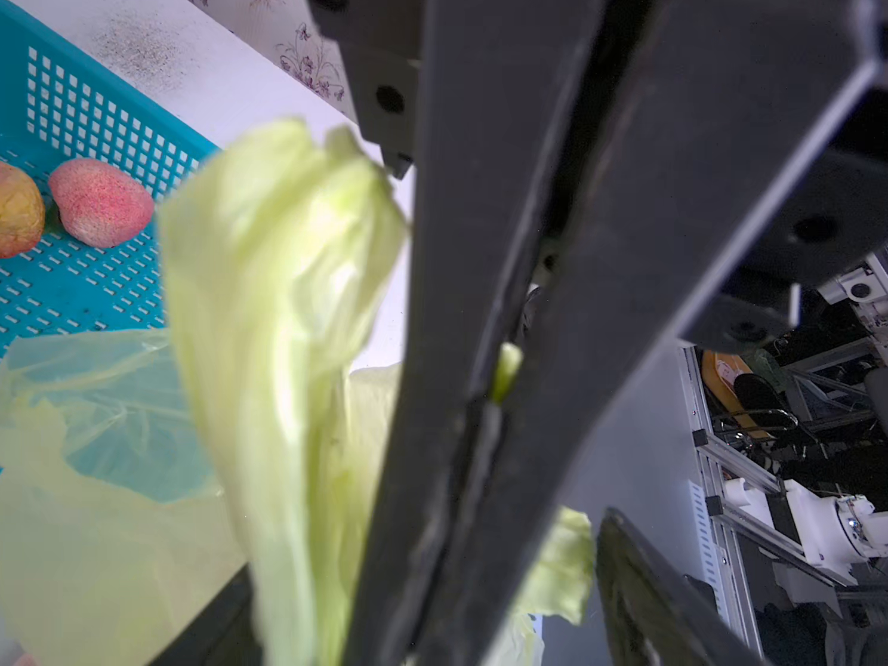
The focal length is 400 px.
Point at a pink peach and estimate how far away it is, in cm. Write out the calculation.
Location: (103, 202)
Edge pixels: (76, 237), (117, 169)
Apparent size = sqrt((117 - 76)^2 + (237 - 169)^2) = 79 px
Actual size ≈ 6.4 cm
Depth = focal length * actual size / apparent size = 400 * 6.4 / 79 = 32.4 cm
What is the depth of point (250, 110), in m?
0.549
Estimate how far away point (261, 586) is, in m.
0.069
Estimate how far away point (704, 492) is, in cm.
74.1
